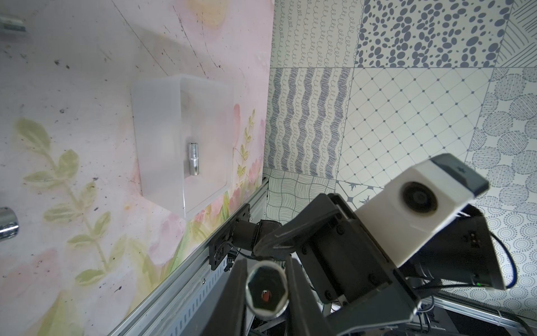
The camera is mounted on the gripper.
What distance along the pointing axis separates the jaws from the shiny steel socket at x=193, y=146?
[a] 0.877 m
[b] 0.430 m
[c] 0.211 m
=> c
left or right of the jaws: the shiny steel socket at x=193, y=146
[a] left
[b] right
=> a
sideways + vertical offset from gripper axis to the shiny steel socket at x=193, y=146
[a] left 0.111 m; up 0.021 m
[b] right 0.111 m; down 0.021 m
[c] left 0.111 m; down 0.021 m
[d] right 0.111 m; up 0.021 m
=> c
